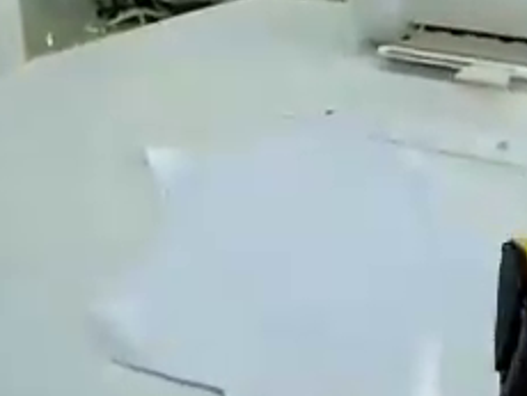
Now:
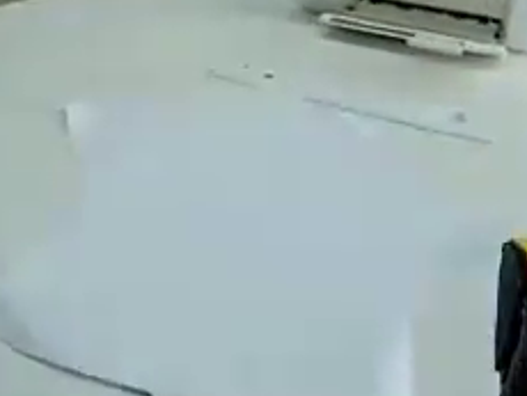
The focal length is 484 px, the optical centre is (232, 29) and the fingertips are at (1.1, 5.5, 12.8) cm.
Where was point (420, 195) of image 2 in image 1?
[465, 222]
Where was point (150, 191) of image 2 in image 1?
[224, 223]
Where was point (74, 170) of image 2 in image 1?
[154, 207]
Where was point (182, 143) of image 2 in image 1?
[252, 179]
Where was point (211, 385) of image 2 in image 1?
[273, 383]
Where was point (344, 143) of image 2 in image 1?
[397, 174]
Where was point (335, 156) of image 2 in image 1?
[390, 188]
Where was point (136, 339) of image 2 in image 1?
[211, 347]
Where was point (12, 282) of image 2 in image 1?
[108, 304]
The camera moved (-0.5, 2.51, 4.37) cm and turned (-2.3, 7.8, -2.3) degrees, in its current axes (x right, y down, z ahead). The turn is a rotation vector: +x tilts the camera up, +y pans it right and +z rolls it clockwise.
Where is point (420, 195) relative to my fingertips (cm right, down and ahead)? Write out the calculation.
In image 1: (465, 222)
Lens distortion: too large to triangulate
Estimated depth ≈ 30.2 cm
Right of the camera ≈ 13.0 cm
Down from the camera ≈ 11.5 cm
From the fingertips = (right, down, depth) − fingertips = (13.0, 11.5, 30.2) − (1.1, 5.5, 12.8) = (11.9, 6.0, 17.4) cm
Between the fingers? no
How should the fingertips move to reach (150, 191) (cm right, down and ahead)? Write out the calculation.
In image 1: (224, 223)
Lens distortion: too large to triangulate
Estimated depth ≈ 30.4 cm
Right of the camera ≈ -5.4 cm
Down from the camera ≈ 10.7 cm
From the fingertips = (right, down, depth) − fingertips = (-5.4, 10.7, 30.4) − (1.1, 5.5, 12.8) = (-6.5, 5.2, 17.6) cm
Between the fingers? no
